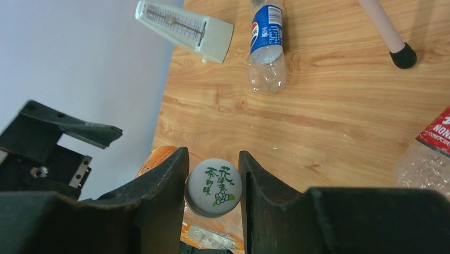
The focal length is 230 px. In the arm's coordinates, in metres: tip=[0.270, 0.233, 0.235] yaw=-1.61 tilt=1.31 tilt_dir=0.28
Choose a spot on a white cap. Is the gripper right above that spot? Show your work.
White cap: pixel (213, 194)
Spot straight below the gripper: (352, 170)
Gap right in the image ≈ 0.025 m, ignoring height (the point only appears left of the landing spot because of the viewpoint)
Gap up in the image ≈ -0.026 m
Image right, in the arm's axes = (cos(yaw), sin(yaw)) = (cos(-1.61), sin(-1.61)) = (-0.039, -0.999)
Image up, in the arm's axes = (-sin(yaw), cos(yaw)) = (0.999, -0.039)
Move = gap right × image right + gap up × image up = 0.025 × (-0.039, -0.999) + (-0.026) × (0.999, -0.039) = (-0.027, -0.024) m
Goal = tip + move = (0.270, 0.233) + (-0.027, -0.024) = (0.243, 0.209) m
Distance to move = √((-0.027)² + (-0.024)²) = 0.036 m
Lined up (within 0.02 m)? 0.036 ≥ 0.02, so no
